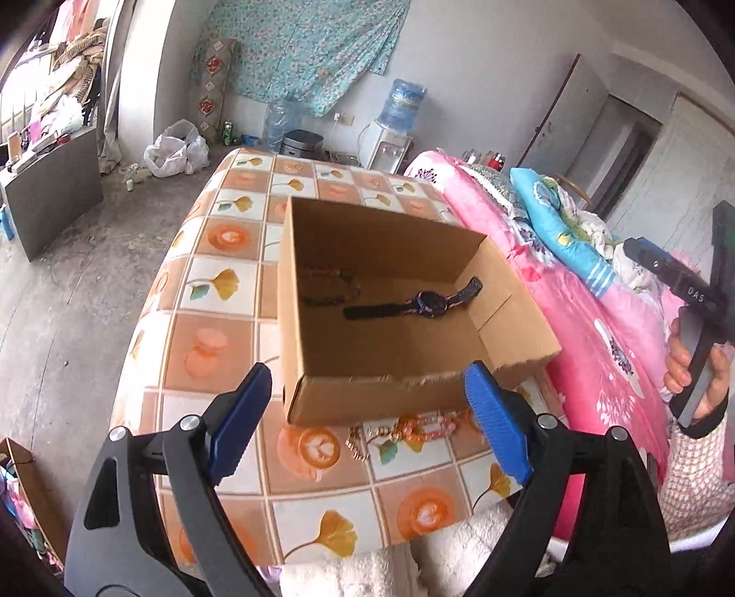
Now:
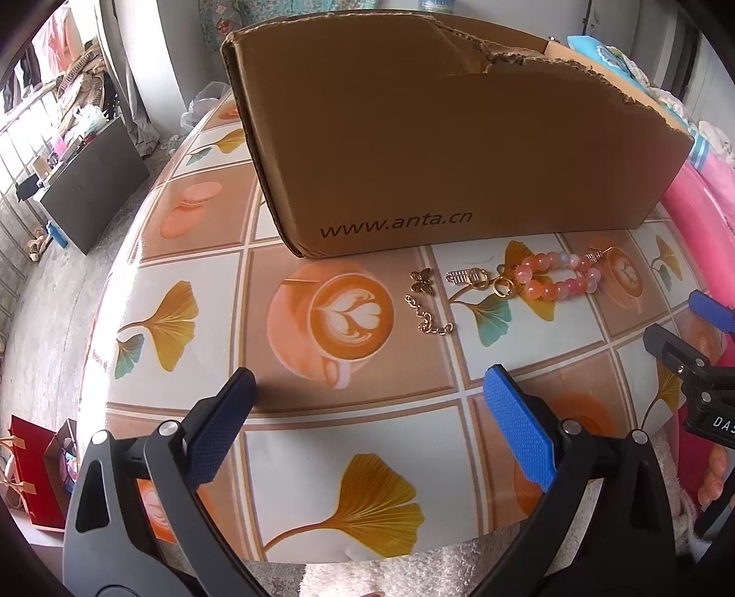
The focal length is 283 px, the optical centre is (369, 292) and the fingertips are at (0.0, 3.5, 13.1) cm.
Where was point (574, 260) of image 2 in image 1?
[440, 419]
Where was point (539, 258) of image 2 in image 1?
[418, 420]
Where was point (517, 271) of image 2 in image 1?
[404, 427]
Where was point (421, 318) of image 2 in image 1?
[353, 451]
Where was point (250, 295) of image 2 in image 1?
[264, 434]
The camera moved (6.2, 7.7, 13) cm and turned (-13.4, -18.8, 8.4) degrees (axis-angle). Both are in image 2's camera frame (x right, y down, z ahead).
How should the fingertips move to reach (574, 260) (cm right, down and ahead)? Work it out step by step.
In image 1: (440, 419)
Lens distortion: too large to triangulate
Depth by eye ≈ 13.9 cm
Right of the camera ≈ 12.5 cm
Down from the camera ≈ -2.0 cm
Offset = (right, down, depth) − fingertips = (12.5, -2.0, 13.9) − (0.0, 3.5, 13.1) = (12.5, -5.5, 0.8) cm
Between the fingers? no
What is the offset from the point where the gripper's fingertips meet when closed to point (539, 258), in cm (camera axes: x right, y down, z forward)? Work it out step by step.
In image 1: (418, 420)
Lens distortion: too large to triangulate
Depth by eye ≈ 14.0 cm
Right of the camera ≈ 9.7 cm
Down from the camera ≈ -2.0 cm
Offset = (right, down, depth) − fingertips = (9.7, -2.0, 14.0) − (0.0, 3.5, 13.1) = (9.7, -5.5, 0.9) cm
Between the fingers? no
